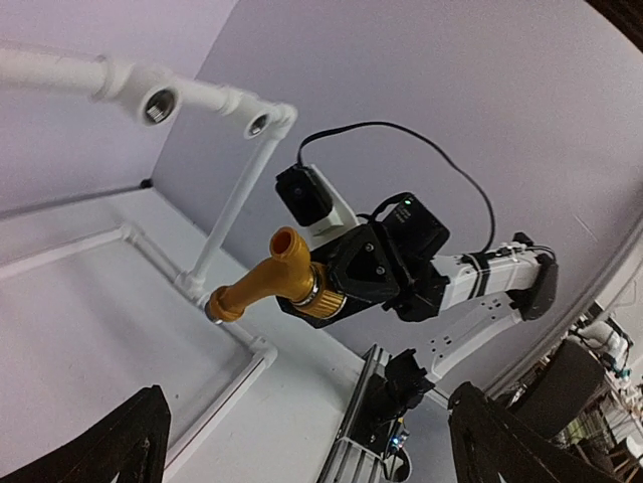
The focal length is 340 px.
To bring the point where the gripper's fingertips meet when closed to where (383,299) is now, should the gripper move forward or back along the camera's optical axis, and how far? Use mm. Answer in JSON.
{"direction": "forward", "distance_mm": 177}

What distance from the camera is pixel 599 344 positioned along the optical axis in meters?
1.41

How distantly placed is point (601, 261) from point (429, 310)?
52.4 centimetres

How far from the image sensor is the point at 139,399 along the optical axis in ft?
0.26

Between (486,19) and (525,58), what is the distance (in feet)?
0.37

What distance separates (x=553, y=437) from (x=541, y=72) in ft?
5.10

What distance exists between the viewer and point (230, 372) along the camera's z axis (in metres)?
0.53

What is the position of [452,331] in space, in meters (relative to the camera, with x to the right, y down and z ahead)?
(0.246, 0.170, 0.555)

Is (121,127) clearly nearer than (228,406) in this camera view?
No

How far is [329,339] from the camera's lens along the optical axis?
2.497ft

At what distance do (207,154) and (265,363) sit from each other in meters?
0.53

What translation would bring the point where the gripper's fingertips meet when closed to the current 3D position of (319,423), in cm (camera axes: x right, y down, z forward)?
(1.2, 27.7, 44.6)

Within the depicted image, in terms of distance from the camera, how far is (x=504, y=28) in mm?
534

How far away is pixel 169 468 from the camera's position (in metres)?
0.33

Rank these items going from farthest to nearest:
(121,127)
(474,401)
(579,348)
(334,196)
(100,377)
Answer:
(579,348), (121,127), (100,377), (334,196), (474,401)

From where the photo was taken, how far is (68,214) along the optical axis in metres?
0.58

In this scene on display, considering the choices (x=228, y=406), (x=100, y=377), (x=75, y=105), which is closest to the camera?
(x=100, y=377)

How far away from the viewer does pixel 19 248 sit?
1.441ft

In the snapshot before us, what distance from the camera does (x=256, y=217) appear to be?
0.81m

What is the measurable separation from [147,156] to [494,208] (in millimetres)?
854

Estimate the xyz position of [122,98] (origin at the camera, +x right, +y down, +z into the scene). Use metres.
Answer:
(-0.127, -0.091, 0.191)

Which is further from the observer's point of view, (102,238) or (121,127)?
(121,127)

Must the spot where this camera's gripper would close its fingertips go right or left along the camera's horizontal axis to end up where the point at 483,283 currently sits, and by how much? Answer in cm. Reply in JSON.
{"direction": "right", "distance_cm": 23.8}

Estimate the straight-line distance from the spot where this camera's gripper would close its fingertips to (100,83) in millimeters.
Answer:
217

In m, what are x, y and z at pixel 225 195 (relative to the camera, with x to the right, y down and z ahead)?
(-0.217, -0.098, 0.828)

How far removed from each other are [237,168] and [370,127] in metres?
0.33
